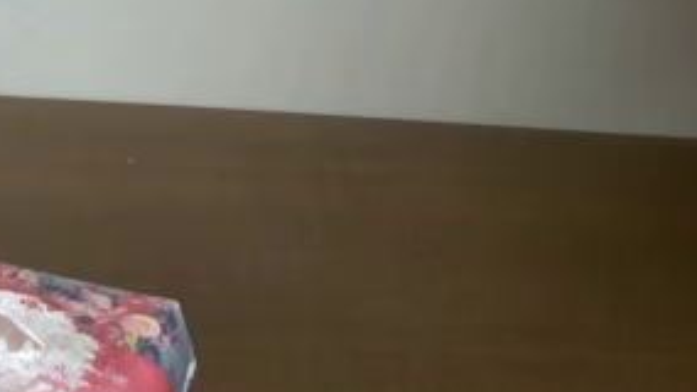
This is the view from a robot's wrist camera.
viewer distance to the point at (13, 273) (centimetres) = 29.9
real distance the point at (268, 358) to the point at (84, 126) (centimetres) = 27.3
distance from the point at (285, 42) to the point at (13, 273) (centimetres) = 35.7
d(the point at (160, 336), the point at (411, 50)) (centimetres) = 39.8
